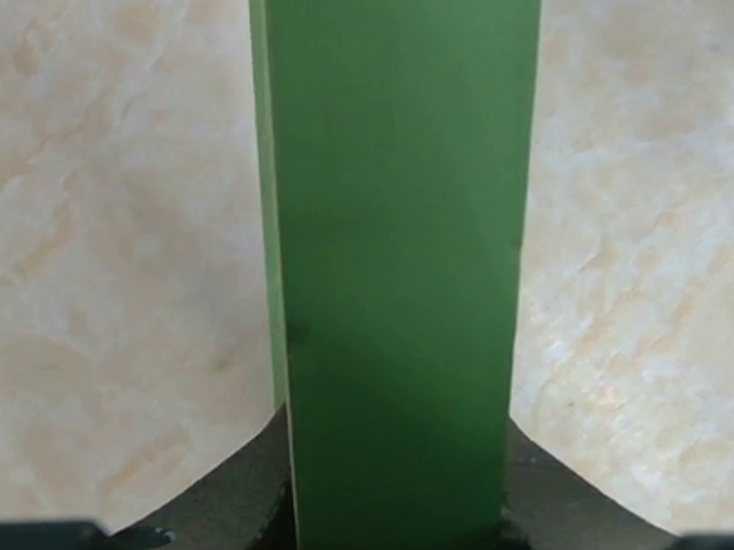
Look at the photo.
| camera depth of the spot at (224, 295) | 48 centimetres |
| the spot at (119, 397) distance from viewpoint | 50 centimetres |
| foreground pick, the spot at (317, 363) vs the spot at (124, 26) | The spot at (317, 363) |
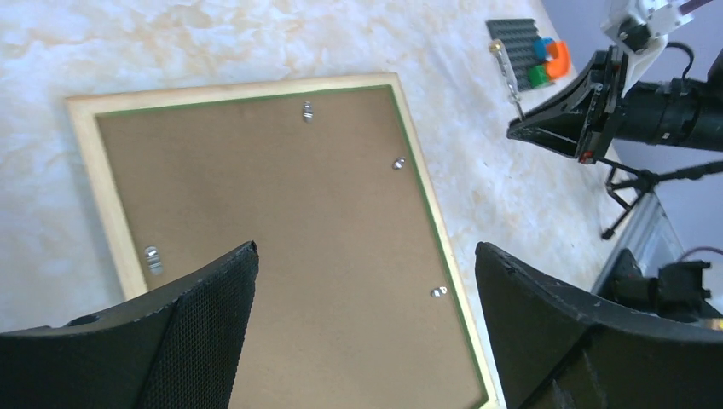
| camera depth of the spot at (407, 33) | 51 centimetres |
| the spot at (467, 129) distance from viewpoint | 54 centimetres |
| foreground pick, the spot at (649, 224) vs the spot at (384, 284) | The spot at (384, 284) |
